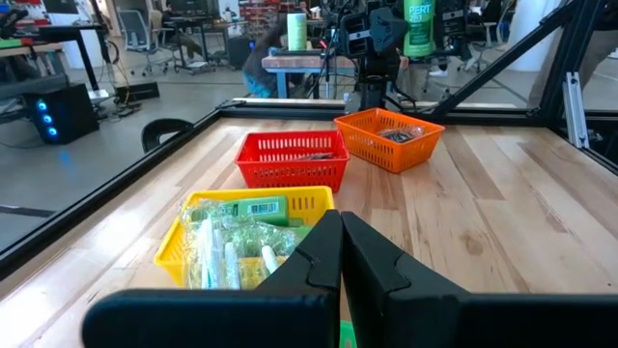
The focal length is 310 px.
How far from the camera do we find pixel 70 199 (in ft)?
7.157

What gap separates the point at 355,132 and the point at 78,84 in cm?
377.6

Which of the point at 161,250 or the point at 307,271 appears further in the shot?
the point at 161,250

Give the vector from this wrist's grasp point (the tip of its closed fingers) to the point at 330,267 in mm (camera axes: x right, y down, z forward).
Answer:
(-6, 0, -42)

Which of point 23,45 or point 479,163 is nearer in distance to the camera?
point 479,163

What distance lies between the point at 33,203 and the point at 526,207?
2828 millimetres

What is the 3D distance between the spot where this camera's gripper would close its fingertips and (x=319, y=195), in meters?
0.236

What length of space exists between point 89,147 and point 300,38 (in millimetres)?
2422

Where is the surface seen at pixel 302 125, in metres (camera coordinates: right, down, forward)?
(-0.019, -0.122, 0.738)

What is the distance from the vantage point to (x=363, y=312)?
0.075 metres

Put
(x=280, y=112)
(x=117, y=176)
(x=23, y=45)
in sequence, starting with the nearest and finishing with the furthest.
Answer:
(x=117, y=176), (x=280, y=112), (x=23, y=45)

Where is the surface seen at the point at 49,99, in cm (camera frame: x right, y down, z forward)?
(-248.6, -74.4, 294.6)

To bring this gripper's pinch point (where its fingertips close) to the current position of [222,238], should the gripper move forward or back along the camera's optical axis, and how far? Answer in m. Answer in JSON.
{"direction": "forward", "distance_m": 0.115}

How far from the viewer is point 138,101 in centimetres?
444.1

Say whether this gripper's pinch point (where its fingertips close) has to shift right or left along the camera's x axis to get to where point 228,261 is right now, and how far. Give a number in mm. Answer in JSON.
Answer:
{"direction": "left", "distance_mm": 67}

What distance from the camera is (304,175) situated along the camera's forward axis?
0.445 metres

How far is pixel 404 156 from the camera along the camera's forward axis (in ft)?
1.598

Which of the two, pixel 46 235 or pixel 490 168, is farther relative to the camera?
pixel 490 168

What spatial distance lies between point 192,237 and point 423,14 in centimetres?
38.6

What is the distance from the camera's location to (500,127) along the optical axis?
0.680 m

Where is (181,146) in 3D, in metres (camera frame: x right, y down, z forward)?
(-0.264, -0.063, 0.635)

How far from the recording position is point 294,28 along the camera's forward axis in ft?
6.573

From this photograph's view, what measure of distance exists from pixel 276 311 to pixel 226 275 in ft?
0.626

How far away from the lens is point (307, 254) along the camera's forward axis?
2.89 inches

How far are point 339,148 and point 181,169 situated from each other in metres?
0.275

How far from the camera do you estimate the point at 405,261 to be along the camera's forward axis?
0.070 metres

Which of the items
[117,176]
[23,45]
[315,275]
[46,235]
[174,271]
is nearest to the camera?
[315,275]
